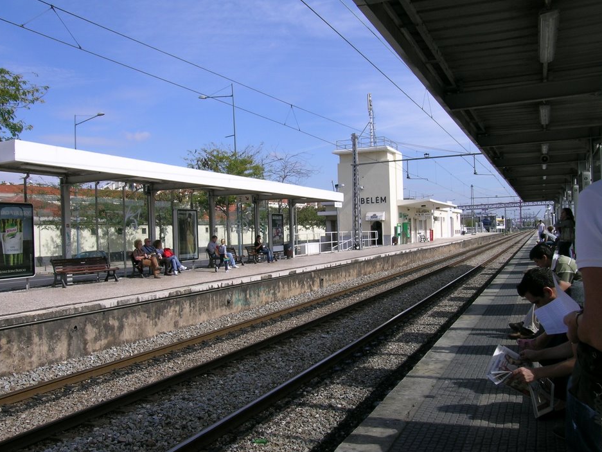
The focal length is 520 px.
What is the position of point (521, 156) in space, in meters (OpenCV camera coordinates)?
(6.95, -2.19, 16.69)

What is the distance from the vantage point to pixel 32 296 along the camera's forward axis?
11698mm

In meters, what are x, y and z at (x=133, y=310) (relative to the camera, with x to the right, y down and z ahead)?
(-3.33, 1.69, 10.39)

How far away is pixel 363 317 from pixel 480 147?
213 inches

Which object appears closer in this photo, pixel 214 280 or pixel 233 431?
pixel 233 431

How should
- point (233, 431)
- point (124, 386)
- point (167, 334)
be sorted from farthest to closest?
point (167, 334)
point (124, 386)
point (233, 431)

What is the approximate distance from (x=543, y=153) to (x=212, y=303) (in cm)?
1080

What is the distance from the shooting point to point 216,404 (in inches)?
241

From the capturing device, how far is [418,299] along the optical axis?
47.6ft

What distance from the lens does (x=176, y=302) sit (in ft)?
37.8

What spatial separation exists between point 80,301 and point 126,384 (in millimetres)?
3968

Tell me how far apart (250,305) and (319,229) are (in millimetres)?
40673

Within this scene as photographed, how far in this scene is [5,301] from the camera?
425 inches

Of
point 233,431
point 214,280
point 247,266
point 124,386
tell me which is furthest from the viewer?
point 247,266

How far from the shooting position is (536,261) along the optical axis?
5792mm

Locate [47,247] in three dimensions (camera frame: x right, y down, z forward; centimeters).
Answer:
(-772, 65, 1580)

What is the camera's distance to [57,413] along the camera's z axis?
609 cm

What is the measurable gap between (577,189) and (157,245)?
1293cm

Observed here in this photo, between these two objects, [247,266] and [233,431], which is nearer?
[233,431]

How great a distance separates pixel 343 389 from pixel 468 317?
3392 mm

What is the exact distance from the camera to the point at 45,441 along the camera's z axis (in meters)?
5.06

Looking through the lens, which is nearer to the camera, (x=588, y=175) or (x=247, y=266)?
(x=588, y=175)

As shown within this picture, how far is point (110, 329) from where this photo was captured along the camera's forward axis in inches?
387
